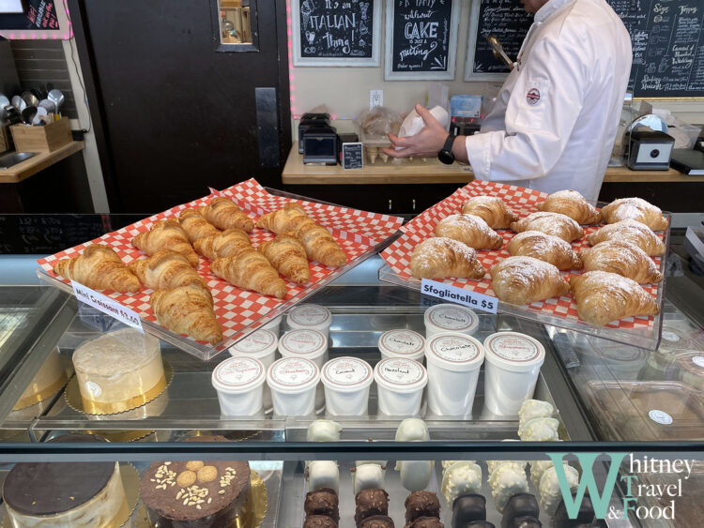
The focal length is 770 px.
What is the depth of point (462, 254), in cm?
131.9
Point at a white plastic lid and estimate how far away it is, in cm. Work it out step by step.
Location: (513, 351)
Endpoints: (484, 346), (544, 356)
Apparent size = √((544 − 484)² + (356 − 346)²) = 61 px
Real size ≈ 9.1 cm
Depth = focal length × real size ÷ apparent size = 770 × 9.1 ÷ 61 = 114.9 cm
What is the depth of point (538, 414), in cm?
109.3
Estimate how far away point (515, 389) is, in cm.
113.2
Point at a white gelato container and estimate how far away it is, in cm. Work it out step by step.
Location: (452, 372)
Endpoints: (451, 415), (454, 333)
Apparent size = √((454 − 451)² + (415 − 333)²) = 82 px
Real size ≈ 12.1 cm
Depth = focal length × real size ÷ apparent size = 770 × 12.1 ÷ 82 = 113.6 cm
